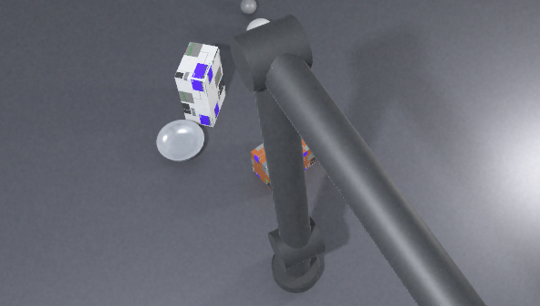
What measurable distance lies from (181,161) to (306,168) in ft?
0.839

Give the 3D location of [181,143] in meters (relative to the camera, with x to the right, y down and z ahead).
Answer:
(-0.189, -0.019, 1.210)

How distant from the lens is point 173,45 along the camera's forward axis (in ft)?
4.453

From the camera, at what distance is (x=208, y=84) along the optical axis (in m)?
1.127

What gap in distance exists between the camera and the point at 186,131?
1222 millimetres

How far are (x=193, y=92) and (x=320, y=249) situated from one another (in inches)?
16.32

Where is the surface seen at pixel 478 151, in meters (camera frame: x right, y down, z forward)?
(0.426, -0.004, 1.187)

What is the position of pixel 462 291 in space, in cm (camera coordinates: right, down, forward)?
(17.1, 12.3, 52.0)

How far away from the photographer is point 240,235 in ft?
3.630

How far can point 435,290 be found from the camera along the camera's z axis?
52.2cm

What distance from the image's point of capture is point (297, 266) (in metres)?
0.976

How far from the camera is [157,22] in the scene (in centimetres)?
139.7

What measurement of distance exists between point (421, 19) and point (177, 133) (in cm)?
64.6

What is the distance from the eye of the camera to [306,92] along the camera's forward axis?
596mm

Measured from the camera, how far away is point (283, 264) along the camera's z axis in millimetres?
935
